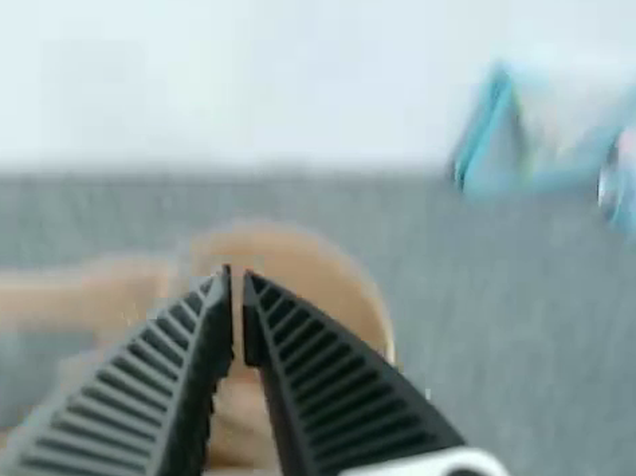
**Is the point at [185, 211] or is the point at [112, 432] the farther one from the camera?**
The point at [185, 211].

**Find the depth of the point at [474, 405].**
Approximately 16.8 inches.

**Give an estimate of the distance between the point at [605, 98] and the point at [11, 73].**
Approximately 22.2 inches.

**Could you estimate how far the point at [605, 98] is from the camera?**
Approximately 25.3 inches.

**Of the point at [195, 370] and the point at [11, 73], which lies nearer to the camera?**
The point at [195, 370].

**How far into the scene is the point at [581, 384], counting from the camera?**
Approximately 19.0 inches.

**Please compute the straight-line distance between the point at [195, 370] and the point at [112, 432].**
Approximately 0.7 inches.

